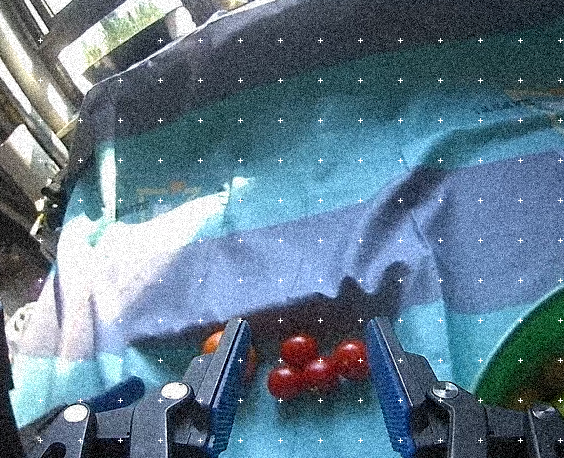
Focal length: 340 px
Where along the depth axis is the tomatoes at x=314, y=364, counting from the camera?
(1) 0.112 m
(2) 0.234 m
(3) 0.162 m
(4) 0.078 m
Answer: 2
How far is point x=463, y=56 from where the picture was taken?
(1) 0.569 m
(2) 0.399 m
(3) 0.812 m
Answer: 2
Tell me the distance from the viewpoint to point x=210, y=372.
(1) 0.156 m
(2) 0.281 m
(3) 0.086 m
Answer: 3
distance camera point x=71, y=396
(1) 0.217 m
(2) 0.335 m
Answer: 2
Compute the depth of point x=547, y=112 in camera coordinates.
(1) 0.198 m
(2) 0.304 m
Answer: 2
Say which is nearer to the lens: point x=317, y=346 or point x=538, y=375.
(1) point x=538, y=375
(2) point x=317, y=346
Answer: 1
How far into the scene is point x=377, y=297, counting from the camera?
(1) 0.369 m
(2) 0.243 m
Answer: 2
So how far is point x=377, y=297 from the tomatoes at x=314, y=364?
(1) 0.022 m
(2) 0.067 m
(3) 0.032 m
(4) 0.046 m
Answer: 2
